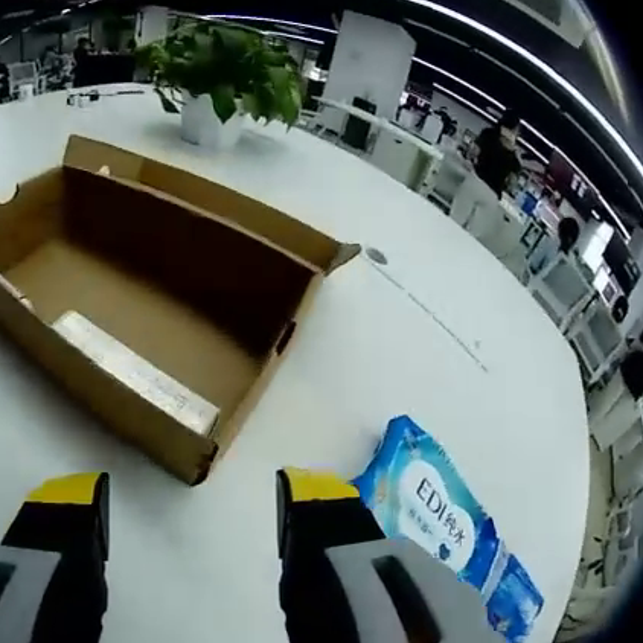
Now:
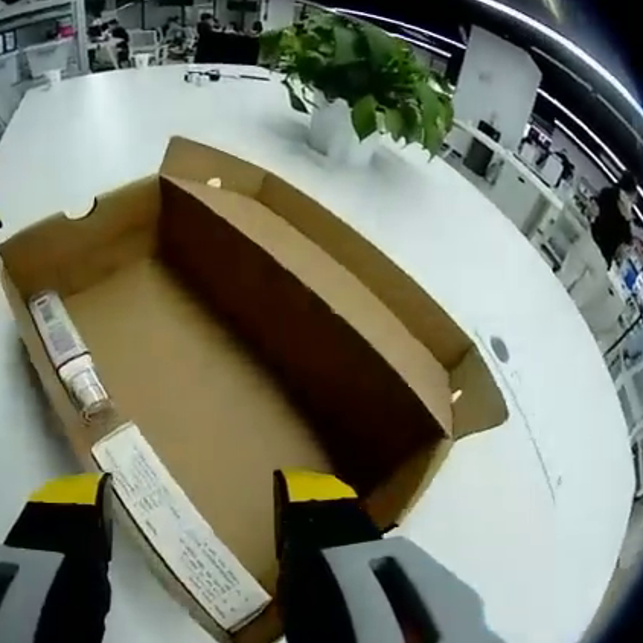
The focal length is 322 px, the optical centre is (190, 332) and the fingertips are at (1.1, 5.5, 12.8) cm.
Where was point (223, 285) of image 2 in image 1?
[123, 238]
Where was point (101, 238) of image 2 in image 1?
[24, 216]
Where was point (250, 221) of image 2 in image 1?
[140, 186]
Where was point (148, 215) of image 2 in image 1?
[58, 197]
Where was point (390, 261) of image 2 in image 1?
[255, 200]
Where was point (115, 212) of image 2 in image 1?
[33, 195]
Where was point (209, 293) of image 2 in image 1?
[112, 251]
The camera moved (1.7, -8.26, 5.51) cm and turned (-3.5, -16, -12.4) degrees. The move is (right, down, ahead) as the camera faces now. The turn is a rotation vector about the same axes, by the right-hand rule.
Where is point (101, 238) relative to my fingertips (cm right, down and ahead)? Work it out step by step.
Same point in image 1: (24, 216)
Lens distortion: too large to triangulate
Estimated depth ≈ 26.0 cm
Right of the camera ≈ -7.6 cm
Down from the camera ≈ -8.1 cm
Offset = (right, down, depth) − fingertips = (-7.6, -8.1, 26.0) − (1.1, 5.5, 12.8) = (-8.7, -13.6, 13.2) cm
Between the fingers? no
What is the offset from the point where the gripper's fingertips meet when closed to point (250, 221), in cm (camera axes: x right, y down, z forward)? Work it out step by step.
Same point in image 1: (140, 186)
Lens distortion: too large to triangulate
Estimated depth ≈ 24.5 cm
Right of the camera ≈ 4.9 cm
Down from the camera ≈ -9.0 cm
Offset = (right, down, depth) − fingertips = (4.9, -9.0, 24.5) − (1.1, 5.5, 12.8) = (3.8, -14.5, 11.7) cm
Between the fingers? no
